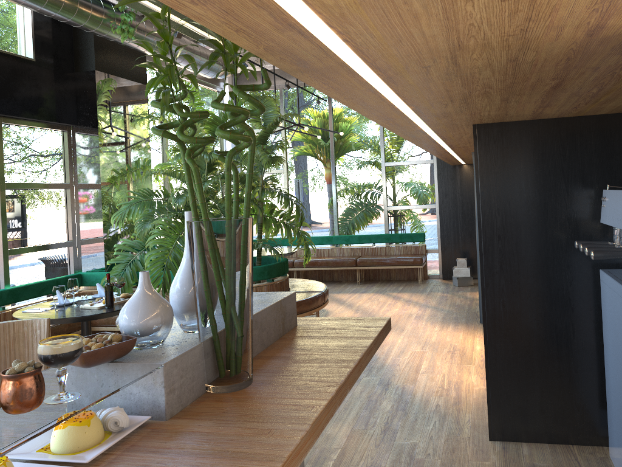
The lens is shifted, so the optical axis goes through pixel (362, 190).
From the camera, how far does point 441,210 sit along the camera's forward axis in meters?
9.58

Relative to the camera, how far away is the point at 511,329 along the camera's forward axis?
3.41 m

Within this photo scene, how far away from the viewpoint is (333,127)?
1024 cm

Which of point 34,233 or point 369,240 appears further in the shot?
point 369,240

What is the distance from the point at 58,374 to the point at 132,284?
17.6 ft

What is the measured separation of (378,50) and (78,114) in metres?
6.18

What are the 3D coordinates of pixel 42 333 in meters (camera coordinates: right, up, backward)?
(-1.49, -0.67, -2.52)

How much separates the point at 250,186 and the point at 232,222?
0.47ft

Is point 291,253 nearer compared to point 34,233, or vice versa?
point 34,233

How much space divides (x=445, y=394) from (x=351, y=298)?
13.5 ft

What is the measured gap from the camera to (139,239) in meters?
6.61

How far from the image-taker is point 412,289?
8.81 m

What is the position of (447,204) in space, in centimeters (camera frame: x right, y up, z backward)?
(152, -24, -957)

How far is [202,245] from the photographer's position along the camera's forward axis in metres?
1.59

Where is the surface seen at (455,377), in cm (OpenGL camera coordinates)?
(80, -161, -464)

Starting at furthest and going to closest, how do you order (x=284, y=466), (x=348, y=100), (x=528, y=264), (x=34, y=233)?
(x=34, y=233) > (x=528, y=264) > (x=348, y=100) > (x=284, y=466)

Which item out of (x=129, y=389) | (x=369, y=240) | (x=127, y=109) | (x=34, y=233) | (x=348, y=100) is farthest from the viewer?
(x=369, y=240)

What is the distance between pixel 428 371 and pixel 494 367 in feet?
4.85

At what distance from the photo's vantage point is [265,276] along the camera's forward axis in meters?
6.22

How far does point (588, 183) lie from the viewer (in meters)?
3.30

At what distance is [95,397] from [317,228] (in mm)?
9151

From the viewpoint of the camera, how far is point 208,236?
62.4 inches

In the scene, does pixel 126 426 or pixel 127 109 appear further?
pixel 127 109
